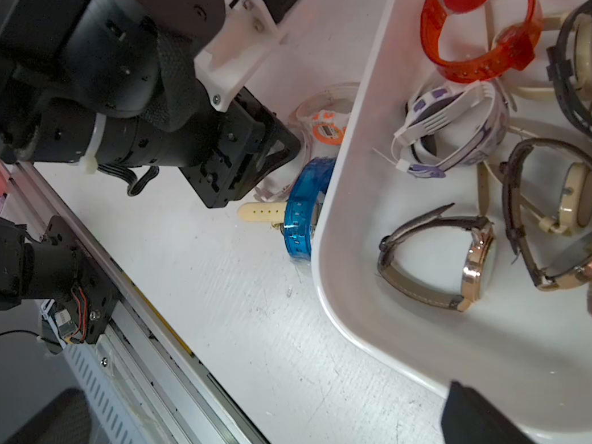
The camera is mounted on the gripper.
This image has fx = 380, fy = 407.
Query: Quick check: is the end effector to the right of the white storage box located at (583, 380)? Answer in JSON.
Result: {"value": false}
Query: Would a 0.1 m forward shift leave the gripper's fingertips beyond the white storage box located at (583, 380)? Answer in JSON.
Result: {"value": true}
